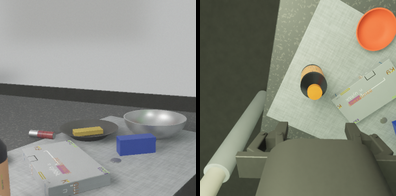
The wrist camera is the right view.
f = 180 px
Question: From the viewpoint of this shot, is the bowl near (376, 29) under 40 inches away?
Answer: yes

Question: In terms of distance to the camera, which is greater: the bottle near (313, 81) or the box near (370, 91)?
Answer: box

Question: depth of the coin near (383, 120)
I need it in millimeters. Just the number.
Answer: 529

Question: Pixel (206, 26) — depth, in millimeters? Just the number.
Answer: 1136

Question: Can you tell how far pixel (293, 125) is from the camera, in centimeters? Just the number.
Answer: 54.9

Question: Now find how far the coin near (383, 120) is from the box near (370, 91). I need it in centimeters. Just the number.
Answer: 12.1

